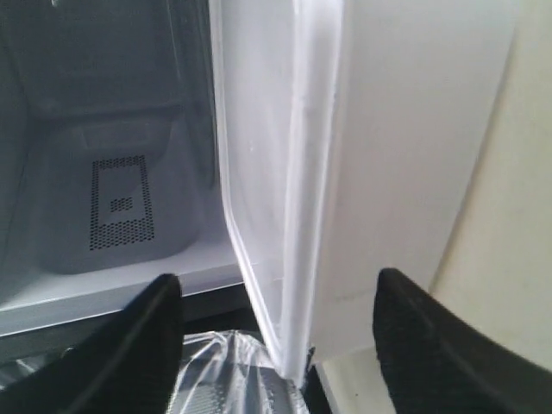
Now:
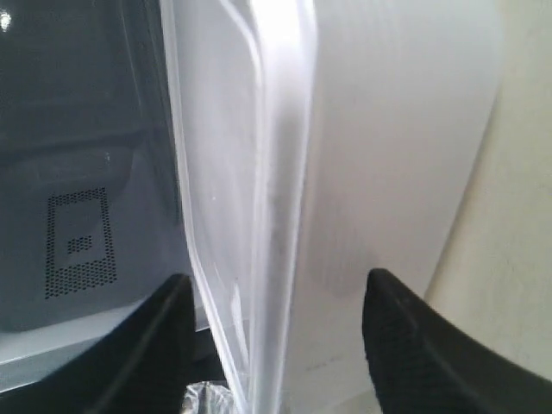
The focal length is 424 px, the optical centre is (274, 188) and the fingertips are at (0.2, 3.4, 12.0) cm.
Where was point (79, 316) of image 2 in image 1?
[121, 266]
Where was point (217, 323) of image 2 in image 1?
[252, 279]
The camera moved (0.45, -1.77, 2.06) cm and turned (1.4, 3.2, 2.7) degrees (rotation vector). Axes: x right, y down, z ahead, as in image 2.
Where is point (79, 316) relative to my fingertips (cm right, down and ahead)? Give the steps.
Same point in image 1: (121, 266)
Lens distortion: small
Without the rotation = (121, 266) rotated by (-1.4, -3.2, -2.7) degrees = (97, 287)
Shift in y = 287 − 316 = -29 px
Pixels from centre = 287 − 188 = 99 px
Depth = (focal length × move down − pixels from centre × move ahead) ÷ shift = (424 × (-1.77) − 99 × 2.06) ÷ (-29) = (-750.48 − 203.94) ÷ (-29) = -954.42 ÷ (-29) = 32.9 cm
Right of the camera ≈ -14.9 cm
Down from the camera ≈ 9.8 cm
Offset = (right, down, depth) − fingertips = (-14.9, 9.8, 32.9) − (0.2, 3.4, 12.0) = (-15.1, 6.4, 20.9) cm
Would the fingertips close on that exact spot? no
